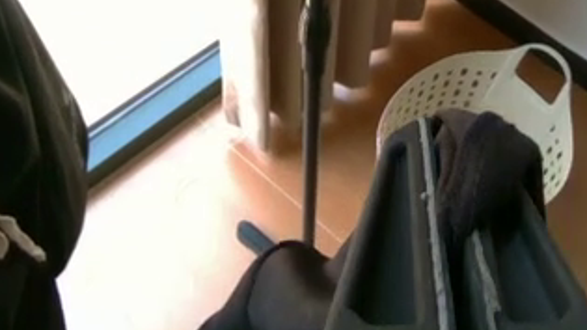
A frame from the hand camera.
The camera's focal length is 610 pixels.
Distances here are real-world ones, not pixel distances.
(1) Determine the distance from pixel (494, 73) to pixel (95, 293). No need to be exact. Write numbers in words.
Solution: one hundred one centimetres
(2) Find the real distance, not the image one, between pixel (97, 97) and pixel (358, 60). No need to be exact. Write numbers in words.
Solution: sixty-three centimetres
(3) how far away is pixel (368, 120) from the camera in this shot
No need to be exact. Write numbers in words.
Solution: one hundred sixty centimetres
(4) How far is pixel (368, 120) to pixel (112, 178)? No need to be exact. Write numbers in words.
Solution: sixty-four centimetres
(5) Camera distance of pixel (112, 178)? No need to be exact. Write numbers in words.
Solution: one hundred fifty-two centimetres
